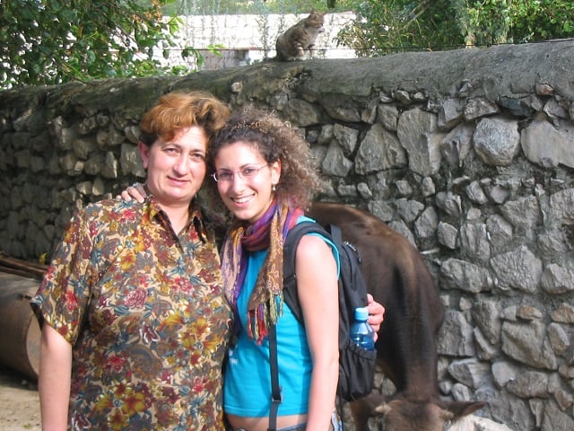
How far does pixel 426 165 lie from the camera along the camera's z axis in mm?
4574

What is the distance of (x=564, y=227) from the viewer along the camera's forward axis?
398cm

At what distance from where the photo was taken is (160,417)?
2.36m

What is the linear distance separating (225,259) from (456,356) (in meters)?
2.39

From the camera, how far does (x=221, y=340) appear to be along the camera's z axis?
242 cm

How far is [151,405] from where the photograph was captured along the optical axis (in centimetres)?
235

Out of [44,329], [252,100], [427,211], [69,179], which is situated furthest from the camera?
[69,179]

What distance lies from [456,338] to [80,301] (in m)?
2.70

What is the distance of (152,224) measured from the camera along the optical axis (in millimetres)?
2484

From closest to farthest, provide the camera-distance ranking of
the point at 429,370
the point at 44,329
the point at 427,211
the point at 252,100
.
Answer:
1. the point at 44,329
2. the point at 429,370
3. the point at 427,211
4. the point at 252,100

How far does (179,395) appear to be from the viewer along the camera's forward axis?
93.3 inches

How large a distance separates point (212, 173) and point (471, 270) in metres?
2.23

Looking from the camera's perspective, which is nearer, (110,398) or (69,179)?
(110,398)

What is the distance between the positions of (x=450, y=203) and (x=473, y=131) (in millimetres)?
422

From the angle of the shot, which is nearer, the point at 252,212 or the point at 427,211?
the point at 252,212

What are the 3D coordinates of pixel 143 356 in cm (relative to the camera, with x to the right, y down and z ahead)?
(-42, 42, 234)

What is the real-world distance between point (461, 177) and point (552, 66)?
0.78 metres

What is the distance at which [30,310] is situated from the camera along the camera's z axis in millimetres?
5875

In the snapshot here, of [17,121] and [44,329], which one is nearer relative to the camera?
[44,329]

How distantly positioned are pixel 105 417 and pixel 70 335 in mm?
272

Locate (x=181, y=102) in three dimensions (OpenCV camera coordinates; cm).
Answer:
(-34, -37, 255)

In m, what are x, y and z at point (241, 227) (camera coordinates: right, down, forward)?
(-0.14, 0.04, 2.49)

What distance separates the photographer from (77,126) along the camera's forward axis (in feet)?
23.8
